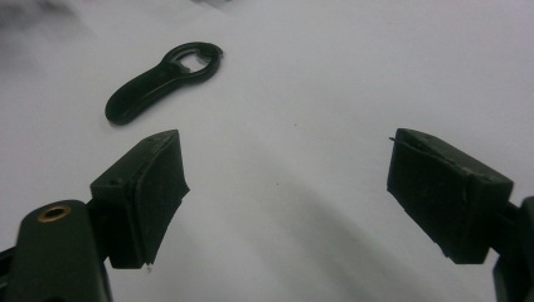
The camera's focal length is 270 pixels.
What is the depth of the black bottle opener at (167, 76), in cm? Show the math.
Physical span ≈ 9.8 cm
Edge pixels: (105, 110), (219, 48)
Apparent span = √((219 − 105)² + (110 − 48)²) = 130 px
Distance from the camera = focal length × physical span ÷ apparent span = 270 × 9.8 ÷ 130 = 20.4 cm
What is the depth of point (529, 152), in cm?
14.5
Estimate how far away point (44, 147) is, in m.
0.192
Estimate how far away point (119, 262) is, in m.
0.071
